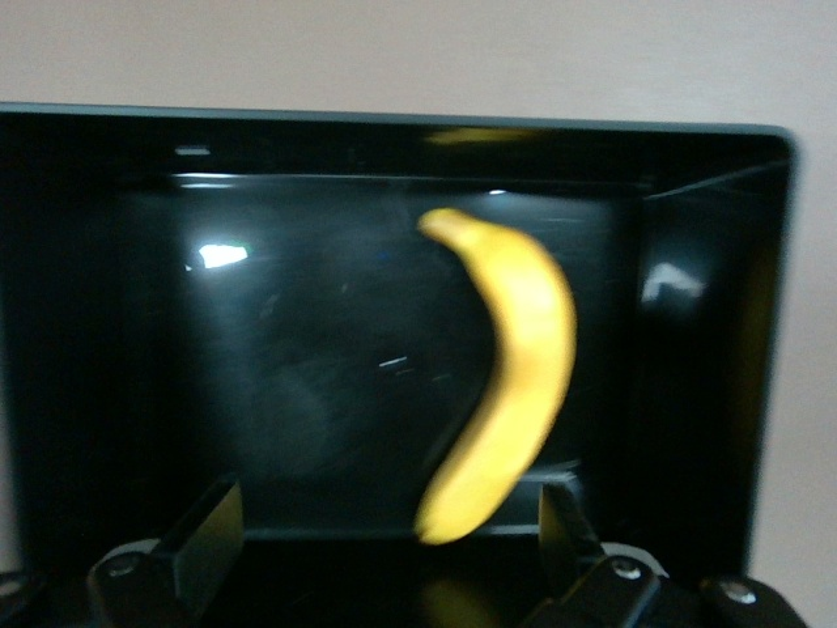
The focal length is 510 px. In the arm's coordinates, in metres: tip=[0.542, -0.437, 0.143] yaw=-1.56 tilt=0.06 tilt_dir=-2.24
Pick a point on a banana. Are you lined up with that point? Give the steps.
Banana: at (515, 380)
Where the gripper would land: (394, 394)
Error right in the image ≈ 0.064 m
Error up in the image ≈ 0.016 m
Image right, in the arm's axes = (cos(yaw), sin(yaw)) = (cos(-1.56), sin(-1.56)) = (0.011, -1.000)
Image up, in the arm's axes = (-sin(yaw), cos(yaw)) = (1.000, 0.011)
Move = error right × image right + error up × image up = 0.064 × (0.011, -1.000) + 0.016 × (1.000, 0.011) = (0.017, -0.064) m
Target = tip + move = (0.542, -0.437) + (0.017, -0.064) = (0.559, -0.501) m
Distance to move = √(0.017² + (-0.064)²) = 0.066 m
Lined up (within 0.02 m)? 0.066 ≥ 0.02, so no
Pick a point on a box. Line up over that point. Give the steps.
Box: at (392, 121)
Where the gripper would land: (394, 394)
Error right in the image ≈ 0.004 m
Error up in the image ≈ 0.131 m
Image right, in the arm's axes = (cos(yaw), sin(yaw)) = (cos(-1.56), sin(-1.56)) = (0.011, -1.000)
Image up, in the arm's axes = (-sin(yaw), cos(yaw)) = (1.000, 0.011)
Move = error right × image right + error up × image up = 0.004 × (0.011, -1.000) + 0.131 × (1.000, 0.011) = (0.131, -0.003) m
Target = tip + move = (0.542, -0.437) + (0.131, -0.003) = (0.673, -0.440) m
Distance to move = √(0.131² + (-0.003)²) = 0.131 m
Lined up to begin with (within 0.02 m)? 0.131 ≥ 0.02, so no
